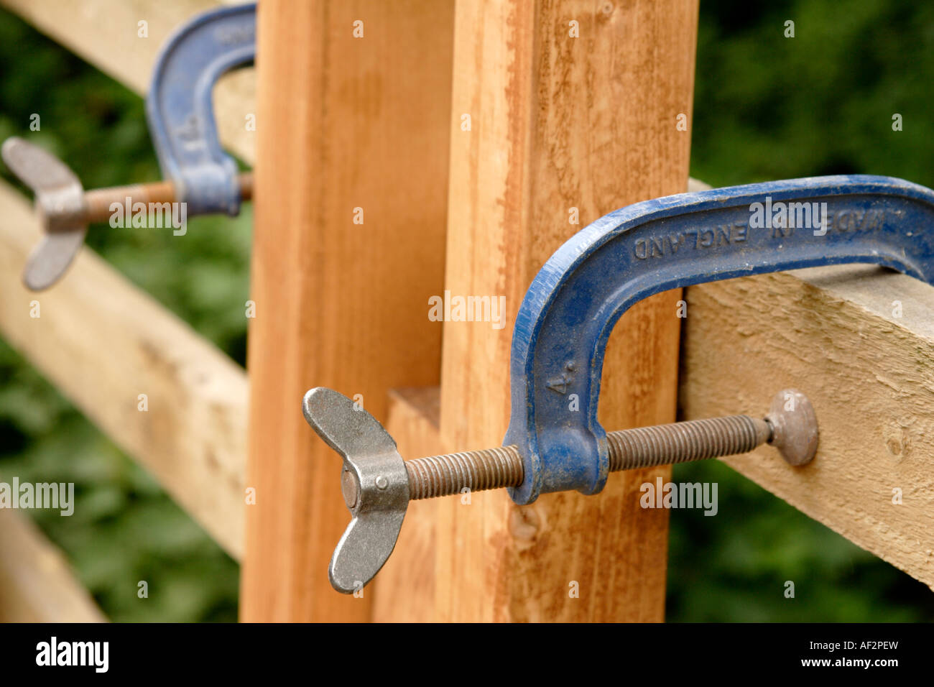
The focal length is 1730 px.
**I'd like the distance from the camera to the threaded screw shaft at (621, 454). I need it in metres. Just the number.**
0.534

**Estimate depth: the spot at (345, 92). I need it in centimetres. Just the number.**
66.4

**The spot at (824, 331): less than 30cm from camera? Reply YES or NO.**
NO

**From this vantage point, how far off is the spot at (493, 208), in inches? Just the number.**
22.0

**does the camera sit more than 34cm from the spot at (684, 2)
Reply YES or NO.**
YES

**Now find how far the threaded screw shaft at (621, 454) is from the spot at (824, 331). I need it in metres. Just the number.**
0.075

